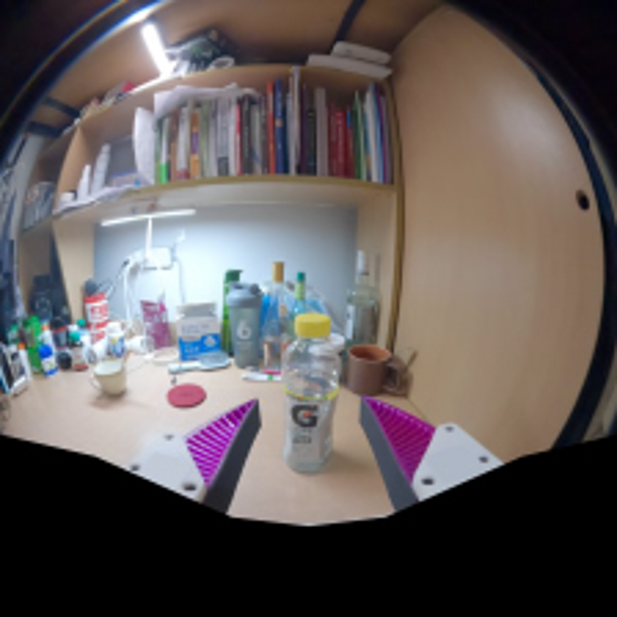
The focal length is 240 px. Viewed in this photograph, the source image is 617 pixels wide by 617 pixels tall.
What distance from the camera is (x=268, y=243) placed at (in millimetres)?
850

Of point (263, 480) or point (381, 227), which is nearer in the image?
point (263, 480)

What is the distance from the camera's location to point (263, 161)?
1.564 feet

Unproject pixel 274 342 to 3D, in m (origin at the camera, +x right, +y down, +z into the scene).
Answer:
(-0.092, 0.092, 0.610)

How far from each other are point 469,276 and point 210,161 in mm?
591

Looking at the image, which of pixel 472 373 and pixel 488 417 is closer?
pixel 488 417

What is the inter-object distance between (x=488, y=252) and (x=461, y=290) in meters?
0.091

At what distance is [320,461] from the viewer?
0.958 ft

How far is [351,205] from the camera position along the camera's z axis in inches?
27.92

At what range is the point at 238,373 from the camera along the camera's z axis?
23.29 inches

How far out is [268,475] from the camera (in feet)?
0.933

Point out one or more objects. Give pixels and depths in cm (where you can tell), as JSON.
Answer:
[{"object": "red coaster", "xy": [185, 395], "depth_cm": 45.6}, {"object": "clear plastic bottle", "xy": [312, 395]}, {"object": "wooden desk", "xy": [111, 442]}, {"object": "bookshelf", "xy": [263, 139], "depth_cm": 46.0}, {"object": "wooden panel", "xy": [510, 249], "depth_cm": 23.1}, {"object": "small glass", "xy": [111, 375]}]

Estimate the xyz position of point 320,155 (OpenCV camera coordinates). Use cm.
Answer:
(2.5, -34.5, 47.0)

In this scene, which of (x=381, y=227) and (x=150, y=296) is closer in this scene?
(x=381, y=227)

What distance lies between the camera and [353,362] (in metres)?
0.523

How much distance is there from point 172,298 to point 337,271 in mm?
655

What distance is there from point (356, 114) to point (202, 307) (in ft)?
2.262

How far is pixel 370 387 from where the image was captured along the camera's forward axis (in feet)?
1.703
